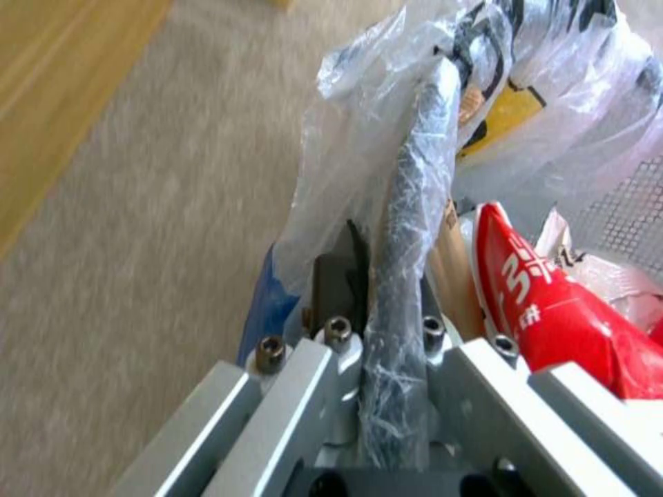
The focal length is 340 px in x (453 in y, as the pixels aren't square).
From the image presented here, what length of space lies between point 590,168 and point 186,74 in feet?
1.522

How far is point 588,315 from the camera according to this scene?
0.324 ft

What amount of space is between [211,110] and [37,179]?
19.8 cm

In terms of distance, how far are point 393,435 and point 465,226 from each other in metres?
0.091

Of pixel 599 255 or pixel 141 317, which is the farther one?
pixel 141 317

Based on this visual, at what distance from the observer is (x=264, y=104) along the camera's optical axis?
0.478m

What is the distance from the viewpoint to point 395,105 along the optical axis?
11.7 cm

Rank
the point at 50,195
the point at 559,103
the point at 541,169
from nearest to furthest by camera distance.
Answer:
1. the point at 559,103
2. the point at 541,169
3. the point at 50,195

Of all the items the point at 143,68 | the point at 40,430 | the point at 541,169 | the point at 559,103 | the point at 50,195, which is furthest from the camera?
the point at 143,68

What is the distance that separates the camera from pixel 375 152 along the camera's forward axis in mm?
121

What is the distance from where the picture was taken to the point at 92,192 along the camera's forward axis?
378 millimetres

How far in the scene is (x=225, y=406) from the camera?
7.4 centimetres

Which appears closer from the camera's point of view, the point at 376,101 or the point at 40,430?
the point at 376,101

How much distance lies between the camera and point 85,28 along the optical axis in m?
0.363

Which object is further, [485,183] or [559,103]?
[485,183]

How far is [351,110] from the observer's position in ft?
0.434

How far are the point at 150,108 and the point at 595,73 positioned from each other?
45.5 centimetres

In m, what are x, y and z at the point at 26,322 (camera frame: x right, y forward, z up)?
(-0.293, 0.324, -0.051)

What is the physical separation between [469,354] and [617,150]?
14.7 cm

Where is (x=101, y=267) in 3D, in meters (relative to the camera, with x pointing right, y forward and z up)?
(-0.243, 0.356, -0.013)

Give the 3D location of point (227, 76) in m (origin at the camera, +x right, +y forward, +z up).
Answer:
(-0.145, 0.477, 0.186)

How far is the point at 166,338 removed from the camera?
1.150ft

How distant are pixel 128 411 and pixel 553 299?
35.6cm
